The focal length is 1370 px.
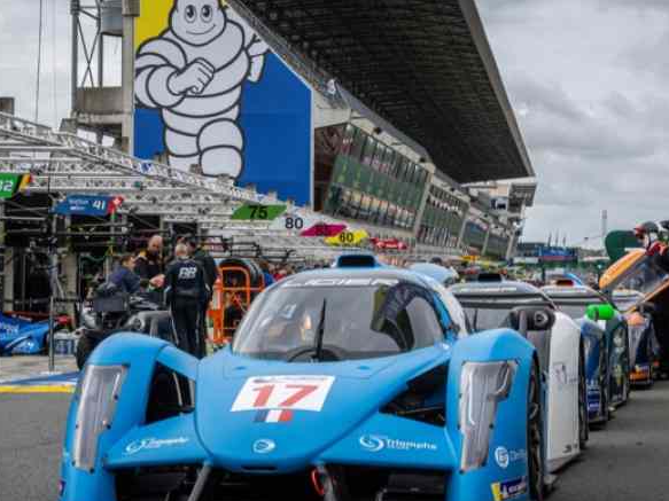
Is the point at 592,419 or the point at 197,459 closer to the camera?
the point at 197,459

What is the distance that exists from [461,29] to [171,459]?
62252mm

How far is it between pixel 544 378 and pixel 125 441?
2.91 metres

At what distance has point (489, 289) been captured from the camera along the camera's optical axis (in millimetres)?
11680

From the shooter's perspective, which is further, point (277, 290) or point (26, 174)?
point (26, 174)

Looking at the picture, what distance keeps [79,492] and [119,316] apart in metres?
11.1

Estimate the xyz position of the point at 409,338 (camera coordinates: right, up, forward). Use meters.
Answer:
(0.41, -0.49, 7.53)

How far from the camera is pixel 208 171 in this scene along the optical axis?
5180cm

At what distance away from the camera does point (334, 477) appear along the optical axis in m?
6.22

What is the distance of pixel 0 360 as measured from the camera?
2194 centimetres

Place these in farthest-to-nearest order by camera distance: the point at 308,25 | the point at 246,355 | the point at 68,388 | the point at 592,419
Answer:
the point at 308,25, the point at 68,388, the point at 592,419, the point at 246,355

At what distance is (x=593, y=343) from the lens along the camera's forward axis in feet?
38.3

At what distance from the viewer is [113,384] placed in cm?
704

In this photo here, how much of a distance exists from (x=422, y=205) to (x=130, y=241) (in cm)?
5476

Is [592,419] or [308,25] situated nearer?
[592,419]

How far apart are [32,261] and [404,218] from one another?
160ft

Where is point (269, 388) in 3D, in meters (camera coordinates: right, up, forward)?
(-0.32, -0.68, 6.73)

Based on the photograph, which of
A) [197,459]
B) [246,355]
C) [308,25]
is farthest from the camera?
[308,25]

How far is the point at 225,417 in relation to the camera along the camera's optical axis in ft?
21.3

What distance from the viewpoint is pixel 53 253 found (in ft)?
66.3

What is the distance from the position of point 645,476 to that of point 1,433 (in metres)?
5.36

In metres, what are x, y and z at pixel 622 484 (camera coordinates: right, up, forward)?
(1.66, -1.35, 7.88)

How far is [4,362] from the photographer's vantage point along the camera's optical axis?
839 inches
